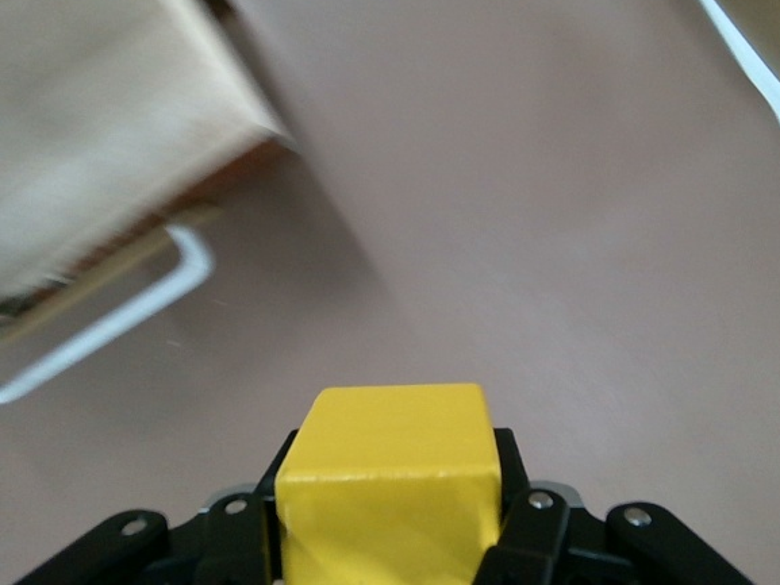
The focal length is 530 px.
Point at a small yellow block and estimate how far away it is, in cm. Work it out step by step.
Position in the image: (388, 480)
Endpoints: (276, 485), (499, 485)
Size in the image = 499 − 276 = 223 px
Physical size ≈ 4.9 cm
Distance = focal length × physical size ÷ size in the image = 530 × 4.9 ÷ 223 = 11.6 cm
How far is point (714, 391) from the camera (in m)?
0.48
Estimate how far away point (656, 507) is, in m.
0.11
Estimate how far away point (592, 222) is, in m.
0.46
